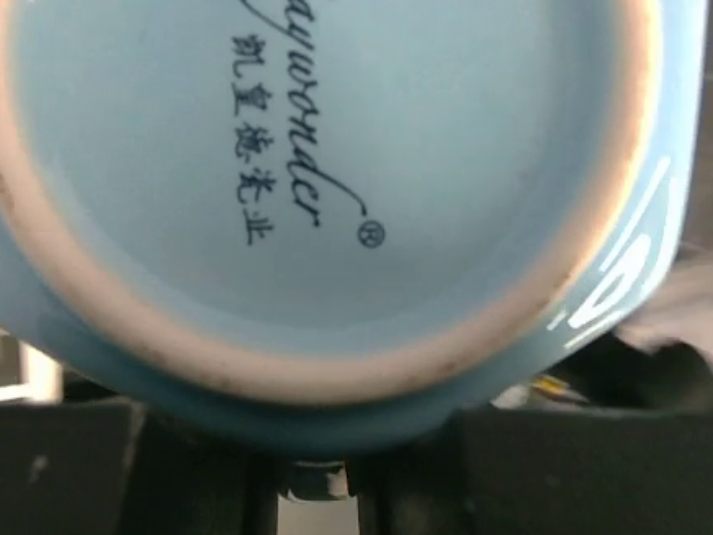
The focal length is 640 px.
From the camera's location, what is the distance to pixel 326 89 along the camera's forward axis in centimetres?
6.2

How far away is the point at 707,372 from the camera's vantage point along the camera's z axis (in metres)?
0.505

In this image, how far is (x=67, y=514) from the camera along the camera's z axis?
1.26 inches

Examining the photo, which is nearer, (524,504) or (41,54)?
(524,504)

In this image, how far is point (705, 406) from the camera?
19.50 inches

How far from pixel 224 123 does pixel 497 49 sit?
29mm

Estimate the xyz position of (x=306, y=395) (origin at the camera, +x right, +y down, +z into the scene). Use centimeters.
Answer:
(-0.5, 1.2, 6.4)

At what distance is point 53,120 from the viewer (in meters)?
0.061

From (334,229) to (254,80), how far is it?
0.056 ft

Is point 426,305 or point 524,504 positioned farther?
point 426,305

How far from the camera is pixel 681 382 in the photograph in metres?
0.500

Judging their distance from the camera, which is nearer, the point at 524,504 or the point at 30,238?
the point at 524,504

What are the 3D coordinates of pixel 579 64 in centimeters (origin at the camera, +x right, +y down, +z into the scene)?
(2.3, -2.1, 6.6)

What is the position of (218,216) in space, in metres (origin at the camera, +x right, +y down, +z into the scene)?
(-0.014, -0.005, 0.065)

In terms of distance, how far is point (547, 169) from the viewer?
2.68 inches

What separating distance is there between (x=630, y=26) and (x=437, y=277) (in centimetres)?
3.2

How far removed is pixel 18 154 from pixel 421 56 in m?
0.041

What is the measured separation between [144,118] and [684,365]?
0.530 metres

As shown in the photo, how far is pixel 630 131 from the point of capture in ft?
0.220

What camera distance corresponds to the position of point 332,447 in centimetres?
6.8

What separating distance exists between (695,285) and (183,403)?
72.8cm
